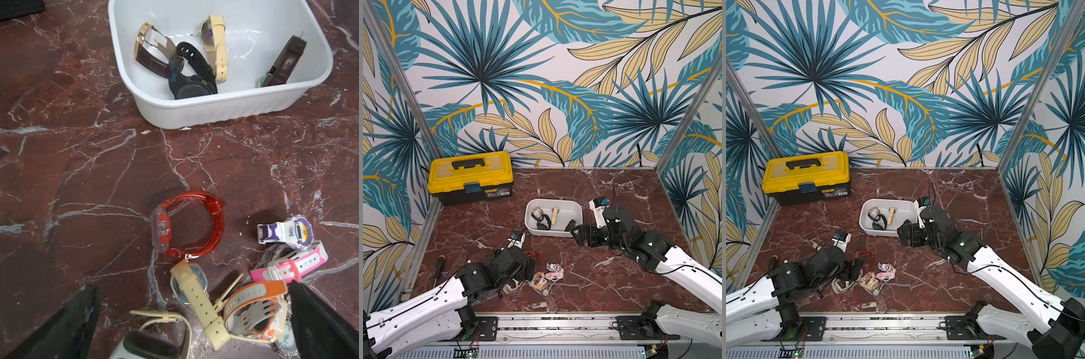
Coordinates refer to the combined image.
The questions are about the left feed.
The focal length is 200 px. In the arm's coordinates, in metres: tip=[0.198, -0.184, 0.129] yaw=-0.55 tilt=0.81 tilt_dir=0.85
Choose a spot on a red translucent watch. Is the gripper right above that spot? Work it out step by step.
Red translucent watch: pixel (190, 227)
Going straight down, the gripper lands at: (175, 272)
Error right in the picture ≈ 0.017 m
Error up in the picture ≈ 0.042 m
Picture right, in the arm's axes = (cos(yaw), sin(yaw)) = (cos(-0.55), sin(-0.55)) = (0.853, -0.523)
Picture up, in the arm's axes = (-sin(yaw), cos(yaw)) = (0.523, 0.853)
Move = error right · picture right + error up · picture up = 0.017 · (0.853, -0.523) + 0.042 · (0.523, 0.853) = (0.036, 0.027) m
Target = tip + move = (0.198, -0.184) + (0.036, 0.027) = (0.234, -0.157) m
Distance to move = √(0.036² + 0.027²) = 0.045 m
Lined up (within 0.02 m)? 0.045 ≥ 0.02, so no
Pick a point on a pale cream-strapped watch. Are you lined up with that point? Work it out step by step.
Pale cream-strapped watch: pixel (193, 286)
Going straight down, the gripper lands at: (175, 272)
Error right in the picture ≈ 0.014 m
Error up in the picture ≈ -0.010 m
Picture right, in the arm's axes = (cos(yaw), sin(yaw)) = (cos(-0.55), sin(-0.55)) = (0.853, -0.523)
Picture up, in the arm's axes = (-sin(yaw), cos(yaw)) = (0.523, 0.853)
Move = error right · picture right + error up · picture up = 0.014 · (0.853, -0.523) + (-0.010) · (0.523, 0.853) = (0.007, -0.016) m
Target = tip + move = (0.198, -0.184) + (0.007, -0.016) = (0.205, -0.200) m
Distance to move = √(0.007² + (-0.016)²) = 0.017 m
Lined up (within 0.02 m)? 0.017 < 0.02, so yes
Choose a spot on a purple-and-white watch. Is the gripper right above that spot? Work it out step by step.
Purple-and-white watch: pixel (293, 231)
Going straight down, the gripper lands at: (175, 272)
Error right in the picture ≈ 0.113 m
Error up in the picture ≈ 0.034 m
Picture right, in the arm's axes = (cos(yaw), sin(yaw)) = (cos(-0.55), sin(-0.55)) = (0.853, -0.523)
Picture up, in the arm's axes = (-sin(yaw), cos(yaw)) = (0.523, 0.853)
Move = error right · picture right + error up · picture up = 0.113 · (0.853, -0.523) + 0.034 · (0.523, 0.853) = (0.114, -0.030) m
Target = tip + move = (0.198, -0.184) + (0.114, -0.030) = (0.312, -0.214) m
Distance to move = √(0.114² + (-0.030)²) = 0.118 m
Lined up (within 0.02 m)? 0.118 ≥ 0.02, so no
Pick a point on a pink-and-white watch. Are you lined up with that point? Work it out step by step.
Pink-and-white watch: pixel (293, 264)
Going straight down, the gripper lands at: (175, 272)
Error right in the picture ≈ 0.108 m
Error up in the picture ≈ 0.006 m
Picture right, in the arm's axes = (cos(yaw), sin(yaw)) = (cos(-0.55), sin(-0.55)) = (0.853, -0.523)
Picture up, in the arm's axes = (-sin(yaw), cos(yaw)) = (0.523, 0.853)
Move = error right · picture right + error up · picture up = 0.108 · (0.853, -0.523) + 0.006 · (0.523, 0.853) = (0.095, -0.051) m
Target = tip + move = (0.198, -0.184) + (0.095, -0.051) = (0.293, -0.235) m
Distance to move = √(0.095² + (-0.051)²) = 0.108 m
Lined up (within 0.02 m)? 0.108 ≥ 0.02, so no
